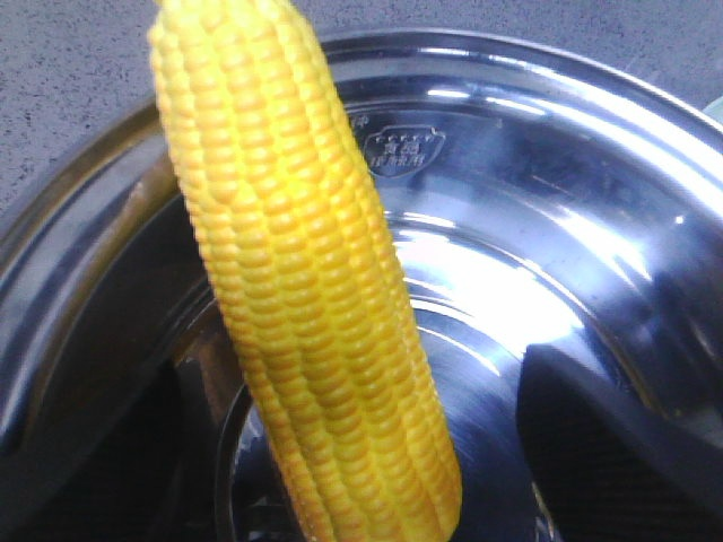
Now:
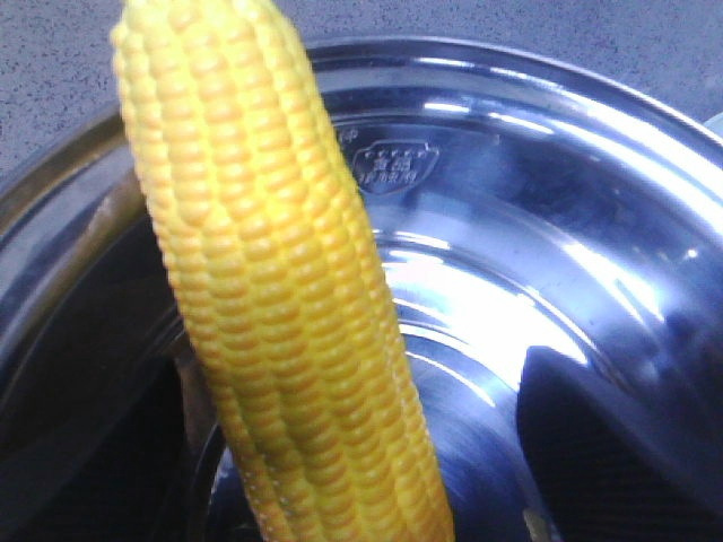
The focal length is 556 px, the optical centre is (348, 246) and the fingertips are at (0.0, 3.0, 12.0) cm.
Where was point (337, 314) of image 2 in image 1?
[352, 281]
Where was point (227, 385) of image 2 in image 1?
[255, 347]
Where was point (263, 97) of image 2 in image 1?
[284, 88]
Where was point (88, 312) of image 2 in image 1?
[127, 285]
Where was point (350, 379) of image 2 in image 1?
[364, 340]
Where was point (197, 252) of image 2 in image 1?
[226, 226]
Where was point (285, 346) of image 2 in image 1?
[305, 309]
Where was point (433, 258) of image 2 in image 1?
[439, 236]
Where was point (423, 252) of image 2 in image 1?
[430, 231]
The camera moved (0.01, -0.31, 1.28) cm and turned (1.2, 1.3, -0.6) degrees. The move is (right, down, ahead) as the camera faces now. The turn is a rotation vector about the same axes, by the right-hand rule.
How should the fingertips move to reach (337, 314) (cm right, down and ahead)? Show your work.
Match in image 1: (352, 281)
Lens distortion: small
Without the rotation = (352, 281) rotated by (-1.2, -1.3, 0.6) degrees = (339, 293)
Shift in y = 293 − 314 = -21 px
Pixels from centre = 293 − 246 = 47 px
Depth = (focal length × move down − pixels from centre × move ahead) / shift = (556 × (-0.31) − 47 × 1.28) / (-21) = (-172.36 − 60.16) / (-21) = -232.52 / (-21) = 11.1 cm
Right of the camera = (x − centre x) × depth / focal length = (337 − 348) × 11.1 / 556 = -0.2 cm
Down from the camera = (y − centre y) × depth / focal length = (314 − 246) × 11.1 / 556 = 1.4 cm
Offset = (right, down, depth) − fingertips = (-0.2, 1.4, 11.1) − (0.0, 3.0, 12.0) = (-0.2, -1.6, -0.9) cm
Between the fingers? no
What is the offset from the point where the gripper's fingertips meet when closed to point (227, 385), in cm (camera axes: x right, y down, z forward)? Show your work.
Match in image 1: (255, 347)
Lens distortion: small
Without the rotation = (255, 347) rotated by (-1.2, -1.3, 0.6) degrees = (240, 358)
Shift in y = 358 − 385 = -27 px
Pixels from centre = 358 − 246 = 112 px
Depth = (focal length × move down − pixels from centre × move ahead) / shift = (556 × (-0.31) − 112 × 1.28) / (-27) = (-172.36 − 143.36) / (-27) = -315.72 / (-27) = 11.7 cm
Right of the camera = (x − centre x) × depth / focal length = (227 − 348) × 11.7 / 556 = -2.5 cm
Down from the camera = (y − centre y) × depth / focal length = (385 − 246) × 11.7 / 556 = 2.9 cm
Offset = (right, down, depth) − fingertips = (-2.5, 2.9, 11.7) − (0.0, 3.0, 12.0) = (-2.5, -0.1, -0.3) cm
Between the fingers? maybe
